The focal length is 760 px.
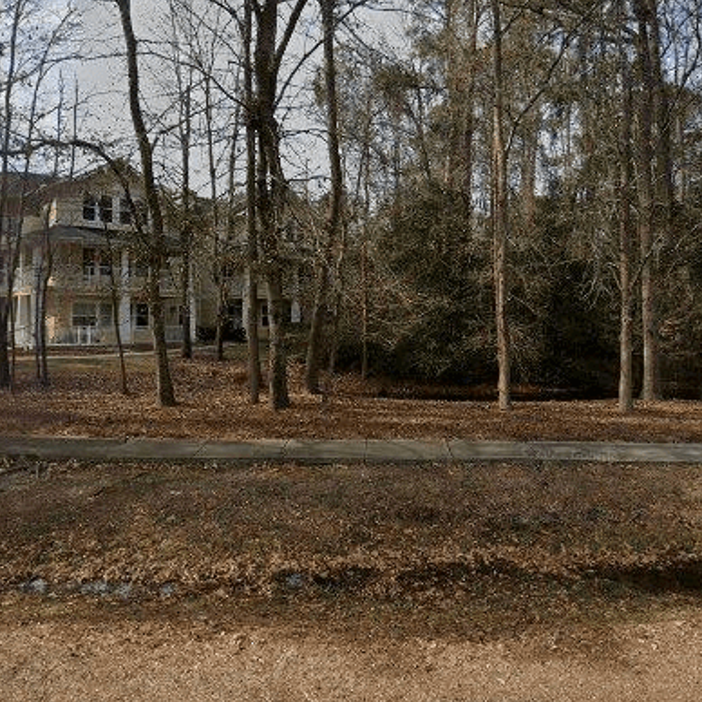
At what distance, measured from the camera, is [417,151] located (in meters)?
22.1

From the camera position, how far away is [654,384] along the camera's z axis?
620 inches

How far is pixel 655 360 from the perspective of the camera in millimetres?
16172

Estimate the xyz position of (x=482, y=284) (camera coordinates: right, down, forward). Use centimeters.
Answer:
(340, -173, 1952)

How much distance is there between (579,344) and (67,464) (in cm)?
1583

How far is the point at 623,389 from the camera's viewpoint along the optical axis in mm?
14375

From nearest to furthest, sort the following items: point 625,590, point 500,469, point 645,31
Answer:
point 625,590 → point 500,469 → point 645,31

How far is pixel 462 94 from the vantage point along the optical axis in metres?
19.8

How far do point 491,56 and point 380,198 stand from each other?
689 cm

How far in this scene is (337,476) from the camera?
8.82 metres

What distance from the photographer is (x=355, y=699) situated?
4516 mm

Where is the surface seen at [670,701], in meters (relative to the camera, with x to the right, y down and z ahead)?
(1.86, 2.02, 4.48)

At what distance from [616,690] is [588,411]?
9.91 m

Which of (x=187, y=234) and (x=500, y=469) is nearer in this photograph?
(x=500, y=469)

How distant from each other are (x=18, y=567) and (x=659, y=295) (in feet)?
46.9

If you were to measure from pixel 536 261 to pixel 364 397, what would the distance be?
5433mm

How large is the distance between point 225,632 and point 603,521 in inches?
169

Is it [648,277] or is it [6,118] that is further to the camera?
[6,118]

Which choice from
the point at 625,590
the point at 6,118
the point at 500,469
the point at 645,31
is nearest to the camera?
the point at 625,590

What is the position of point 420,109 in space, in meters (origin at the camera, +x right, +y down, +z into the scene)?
(2.04, -7.06, 21.78)

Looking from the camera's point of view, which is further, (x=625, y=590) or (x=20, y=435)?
(x=20, y=435)

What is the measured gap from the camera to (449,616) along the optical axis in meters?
6.08

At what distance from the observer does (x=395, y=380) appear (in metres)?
21.8
